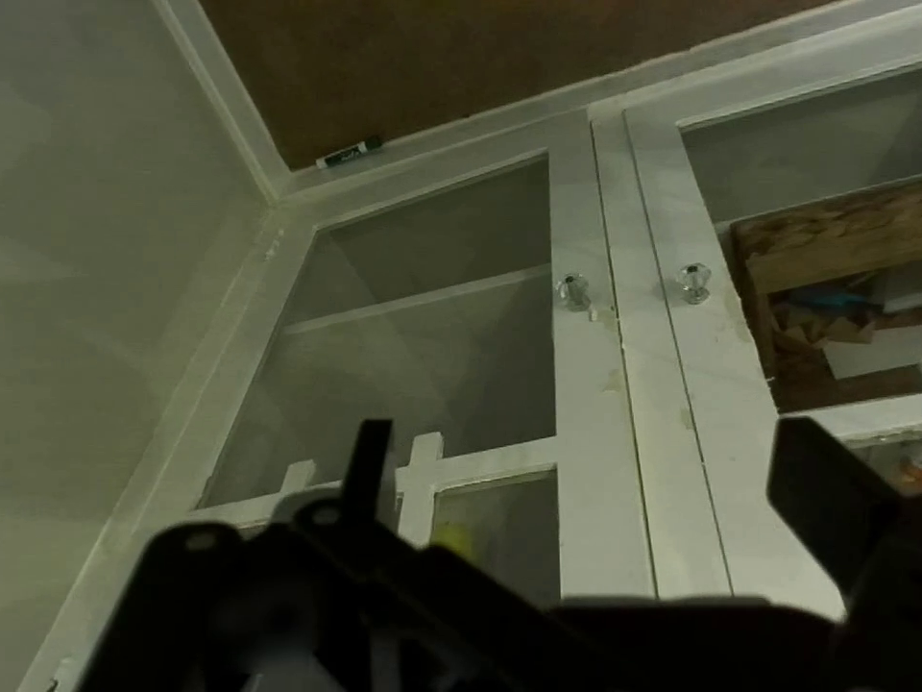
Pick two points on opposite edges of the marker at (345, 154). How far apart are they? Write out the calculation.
Actual size ≈ 11.2 cm
Endpoints: (318, 166), (381, 140)
Size in the image = √((381 − 318)² + (166 − 140)²) = 68 px
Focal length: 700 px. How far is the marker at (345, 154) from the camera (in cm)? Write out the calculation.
Depth = focal length × actual size / size in the image = 700 × 11.2 / 68 = 115.3 cm
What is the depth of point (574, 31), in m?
1.002
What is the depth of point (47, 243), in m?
0.699
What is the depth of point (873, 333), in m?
0.779
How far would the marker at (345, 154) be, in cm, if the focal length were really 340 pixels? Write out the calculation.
Depth = focal length × actual size / size in the image = 340 × 11.2 / 68 = 56.0 cm
